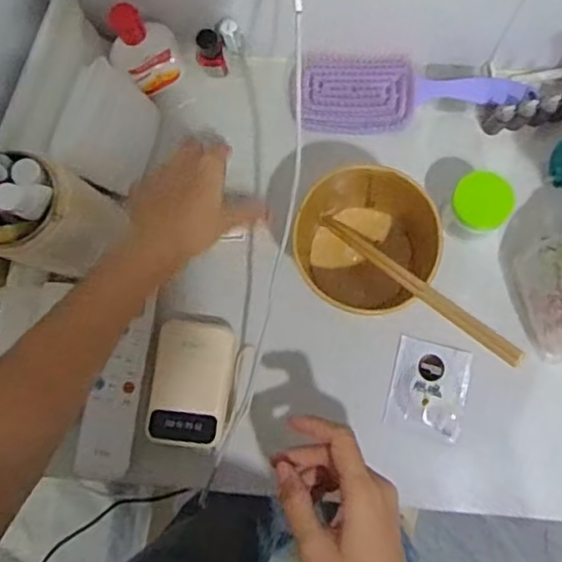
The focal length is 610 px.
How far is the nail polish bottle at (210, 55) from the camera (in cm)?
58.2
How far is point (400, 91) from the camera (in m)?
0.562
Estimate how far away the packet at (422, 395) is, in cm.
52.5
